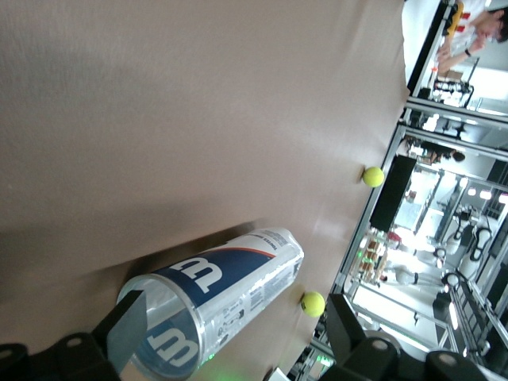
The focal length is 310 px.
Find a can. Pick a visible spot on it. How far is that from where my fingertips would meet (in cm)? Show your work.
Where the fingertips would meet: at (237, 310), depth ≈ 16.4 cm
Can: at (203, 298), depth ≈ 19.5 cm
Ahead = object depth − fingertip depth = 19.5 − 16.4 = 3.1 cm
Right of the fingertips ≈ -2.3 cm
Down from the fingertips ≈ 0.4 cm
Distance = √(ahead² + right² + down²) = √(3.1² + (-2.3)² + 0.4²) = 3.9 cm
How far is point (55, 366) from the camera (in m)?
0.097
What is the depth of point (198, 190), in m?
0.248
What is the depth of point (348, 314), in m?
0.128
